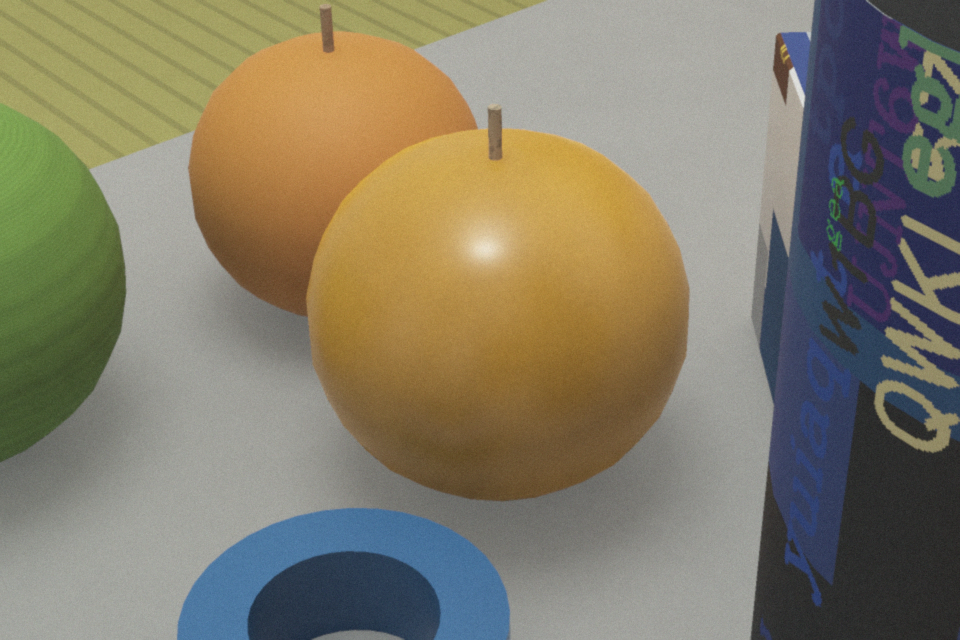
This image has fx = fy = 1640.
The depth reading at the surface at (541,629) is 294 millimeters.
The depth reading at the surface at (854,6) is 154 millimeters.
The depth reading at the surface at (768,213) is 348 millimeters.
